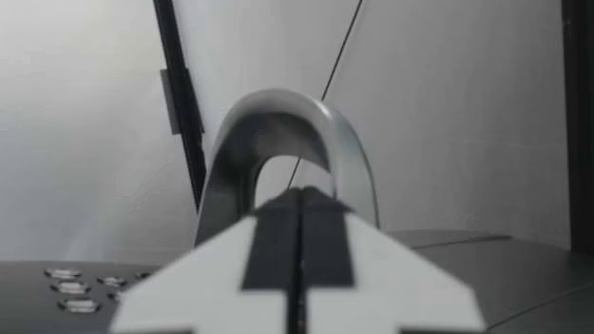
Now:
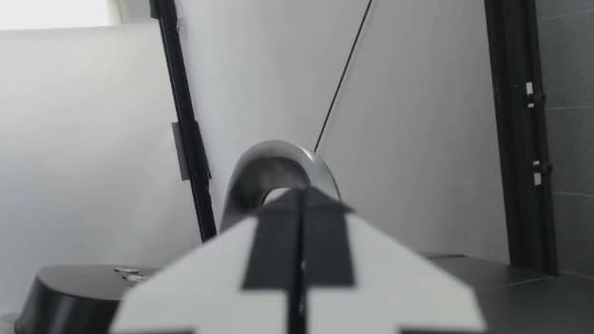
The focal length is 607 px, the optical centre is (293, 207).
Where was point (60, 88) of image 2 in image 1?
[32, 29]
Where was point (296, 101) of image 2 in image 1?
[300, 43]
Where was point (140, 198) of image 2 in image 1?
[126, 154]
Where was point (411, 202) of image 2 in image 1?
[439, 165]
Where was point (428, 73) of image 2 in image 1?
[468, 5]
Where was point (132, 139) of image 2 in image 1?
[116, 88]
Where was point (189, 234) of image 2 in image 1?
[181, 194]
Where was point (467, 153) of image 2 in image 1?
[515, 107]
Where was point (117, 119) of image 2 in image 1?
[98, 65]
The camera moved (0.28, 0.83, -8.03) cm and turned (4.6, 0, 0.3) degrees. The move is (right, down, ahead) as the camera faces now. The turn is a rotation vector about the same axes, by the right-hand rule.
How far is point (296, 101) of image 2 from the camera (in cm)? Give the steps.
In image 1: (300, 43)
Lens distortion: small
Corrected for the turn = (300, 43) rotated by (-4.6, 0, -0.3) degrees = (299, 94)
Parallax in y = 94 - 101 = -7 px, too small to triangulate
Depth ≈ 58.7 cm
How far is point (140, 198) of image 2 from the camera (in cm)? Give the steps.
In image 1: (126, 154)
Lens distortion: small
Corrected for the turn = (126, 154) rotated by (-4.6, 0, -0.3) degrees = (126, 204)
Parallax in x = 126 - 140 = -14 px
Pixels from centre = 126 - 293 = -167 px
Depth = (focal length * move right - pixels from centre * move ahead) / parallax = (607 * 0.28 - (-167) * (-8.03)) / (-14) = (169.96 - 1341.01) / (-14) = -1171.05 / (-14) = 83.6 cm
